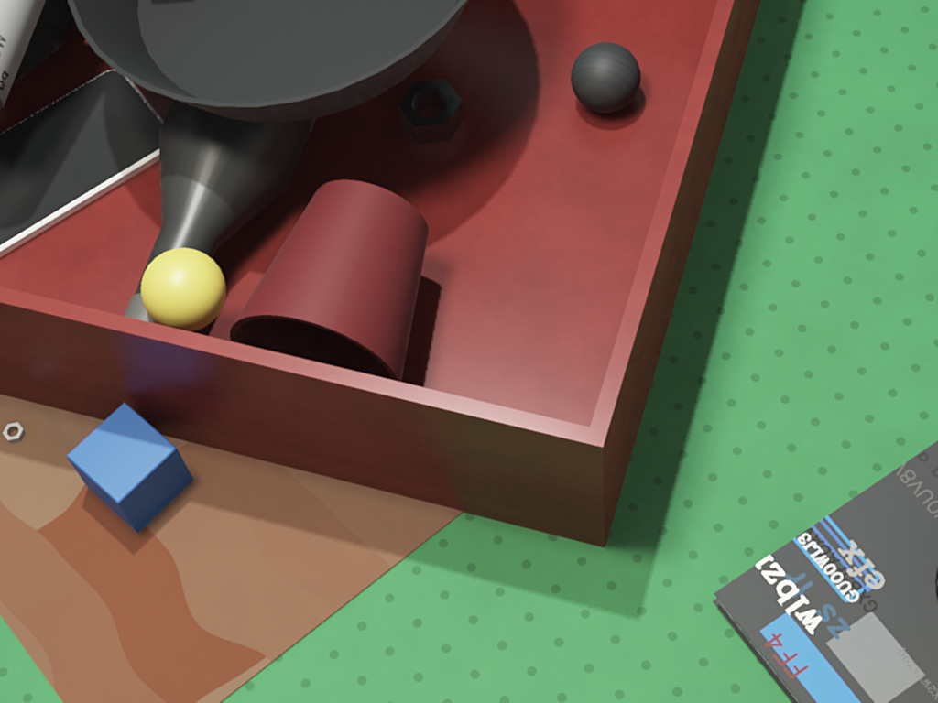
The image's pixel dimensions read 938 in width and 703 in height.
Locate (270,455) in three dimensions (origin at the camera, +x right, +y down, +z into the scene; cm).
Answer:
(-10.3, 5.4, 88.4)

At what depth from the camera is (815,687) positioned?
803mm

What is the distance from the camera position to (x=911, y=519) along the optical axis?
0.839 meters

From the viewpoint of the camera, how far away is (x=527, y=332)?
91.6 centimetres

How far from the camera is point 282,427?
33.28 inches

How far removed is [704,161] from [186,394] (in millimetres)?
300

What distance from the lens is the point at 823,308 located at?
35.92 inches

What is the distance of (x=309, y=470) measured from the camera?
886 millimetres

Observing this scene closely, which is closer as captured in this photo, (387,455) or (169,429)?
(387,455)

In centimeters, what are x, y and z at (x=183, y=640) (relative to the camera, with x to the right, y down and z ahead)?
(-14.3, 14.5, 85.0)

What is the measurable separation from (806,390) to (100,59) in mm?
468

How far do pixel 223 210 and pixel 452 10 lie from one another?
0.540ft

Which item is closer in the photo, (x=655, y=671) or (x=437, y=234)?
(x=655, y=671)

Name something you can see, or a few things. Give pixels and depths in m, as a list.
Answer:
- cup (342,283): 0.840 m
- cube (130,467): 0.853 m

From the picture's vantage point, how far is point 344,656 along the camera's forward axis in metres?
0.841

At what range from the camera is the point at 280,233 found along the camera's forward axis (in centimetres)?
95.9

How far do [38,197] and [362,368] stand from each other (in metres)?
0.225

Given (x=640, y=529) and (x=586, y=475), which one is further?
(x=640, y=529)
